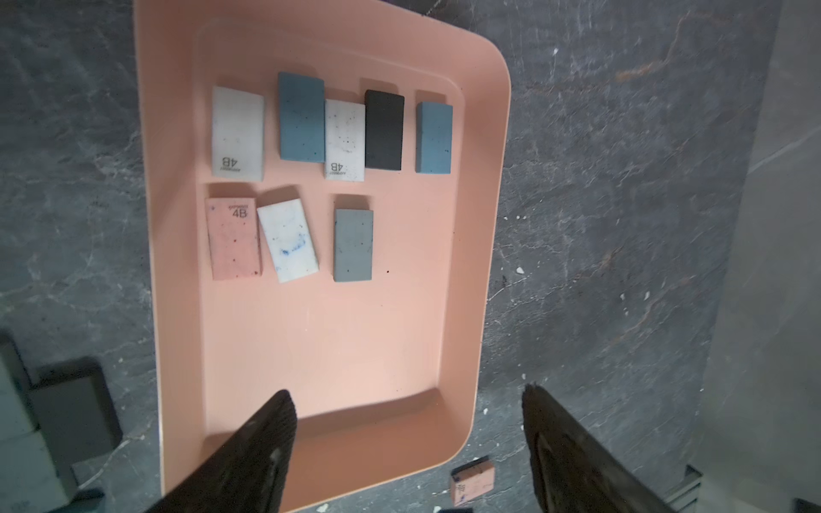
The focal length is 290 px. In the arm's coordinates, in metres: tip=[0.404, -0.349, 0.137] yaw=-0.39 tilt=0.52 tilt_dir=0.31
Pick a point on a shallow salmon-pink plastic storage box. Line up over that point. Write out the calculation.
Shallow salmon-pink plastic storage box: pixel (372, 348)
Spot straight below the gripper: (343, 300)
Gap right in the picture ≈ 0.021 m
Gap up in the picture ≈ -0.037 m
Picture right, in the arm's axes = (cos(yaw), sin(yaw)) = (cos(-0.39), sin(-0.39)) = (0.925, -0.380)
Picture up, in the arm's axes = (-sin(yaw), cos(yaw)) = (0.380, 0.925)
Move = gap right × picture right + gap up × picture up = 0.021 × (0.925, -0.380) + (-0.037) × (0.380, 0.925) = (0.005, -0.042) m
Goal = tip + move = (0.404, -0.349) + (0.005, -0.042) = (0.409, -0.391) m
Length of the move = √(0.005² + (-0.042)²) = 0.042 m
Lined up before the move (within 0.02 m)? 0.042 ≥ 0.02, so no
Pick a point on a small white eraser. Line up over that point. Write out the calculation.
Small white eraser: pixel (283, 221)
Spot straight below the gripper: (343, 300)
Gap right in the picture ≈ -0.035 m
Gap up in the picture ≈ 0.053 m
Picture right, in the arm's axes = (cos(yaw), sin(yaw)) = (cos(-0.39), sin(-0.39)) = (0.925, -0.380)
Picture up, in the arm's axes = (-sin(yaw), cos(yaw)) = (0.380, 0.925)
Move = gap right × picture right + gap up × picture up = -0.035 × (0.925, -0.380) + 0.053 × (0.380, 0.925) = (-0.012, 0.062) m
Goal = tip + move = (0.404, -0.349) + (-0.012, 0.062) = (0.392, -0.287) m
Length of the move = √((-0.012)² + 0.062²) = 0.063 m
Lined up before the move (within 0.02 m)? 0.063 ≥ 0.02, so no
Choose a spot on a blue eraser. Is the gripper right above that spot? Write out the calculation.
Blue eraser: pixel (300, 89)
Spot straight below the gripper: (343, 300)
Gap right in the picture ≈ -0.022 m
Gap up in the picture ≈ 0.122 m
Picture right, in the arm's axes = (cos(yaw), sin(yaw)) = (cos(-0.39), sin(-0.39)) = (0.925, -0.380)
Picture up, in the arm's axes = (-sin(yaw), cos(yaw)) = (0.380, 0.925)
Move = gap right × picture right + gap up × picture up = -0.022 × (0.925, -0.380) + 0.122 × (0.380, 0.925) = (0.026, 0.121) m
Goal = tip + move = (0.404, -0.349) + (0.026, 0.121) = (0.430, -0.228) m
Length of the move = √(0.026² + 0.121²) = 0.124 m
Lined up (within 0.02 m)? 0.124 ≥ 0.02, so no
